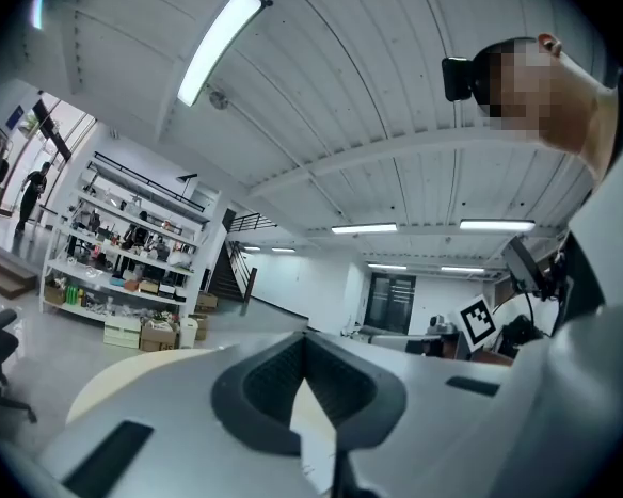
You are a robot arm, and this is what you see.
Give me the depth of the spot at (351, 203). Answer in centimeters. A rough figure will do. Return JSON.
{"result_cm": 285}
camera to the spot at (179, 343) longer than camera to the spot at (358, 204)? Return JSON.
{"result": false}
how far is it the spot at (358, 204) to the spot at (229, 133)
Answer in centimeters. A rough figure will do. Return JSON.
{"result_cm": 235}
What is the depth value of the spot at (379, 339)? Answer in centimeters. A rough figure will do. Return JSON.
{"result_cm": 22}
